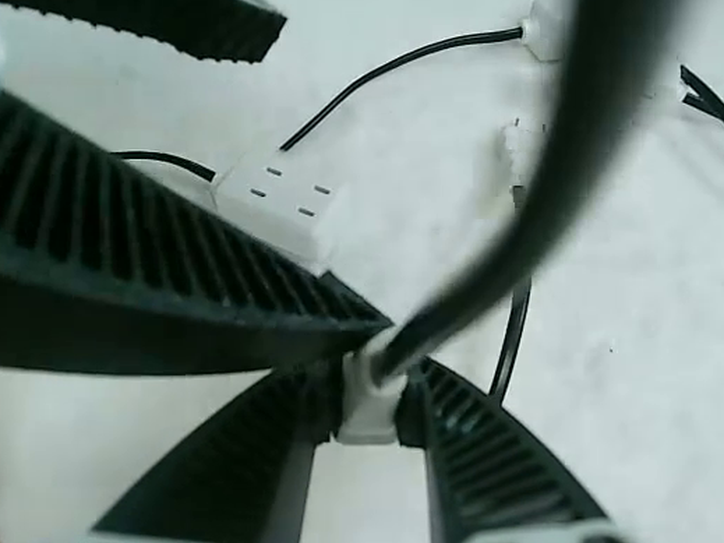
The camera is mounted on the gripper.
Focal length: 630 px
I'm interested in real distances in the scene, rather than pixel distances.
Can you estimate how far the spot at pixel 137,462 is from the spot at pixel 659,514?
172 mm
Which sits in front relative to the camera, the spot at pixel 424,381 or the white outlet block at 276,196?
the spot at pixel 424,381
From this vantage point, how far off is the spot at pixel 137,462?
215 mm
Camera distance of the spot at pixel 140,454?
216 mm
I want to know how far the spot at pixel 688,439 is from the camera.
211 mm
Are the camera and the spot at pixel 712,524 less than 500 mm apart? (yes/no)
yes
